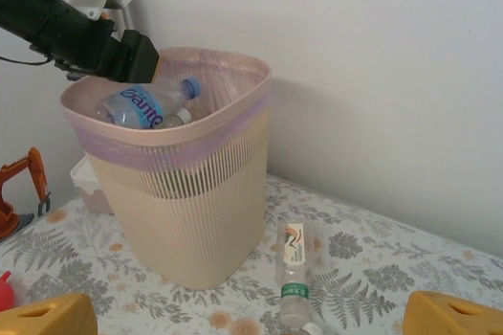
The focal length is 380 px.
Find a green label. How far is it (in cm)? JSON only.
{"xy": [290, 289], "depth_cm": 53.3}
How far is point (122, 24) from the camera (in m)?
0.842
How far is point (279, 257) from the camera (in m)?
0.579
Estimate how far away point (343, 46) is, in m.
0.639
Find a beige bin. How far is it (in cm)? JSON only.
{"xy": [184, 187], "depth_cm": 45.6}
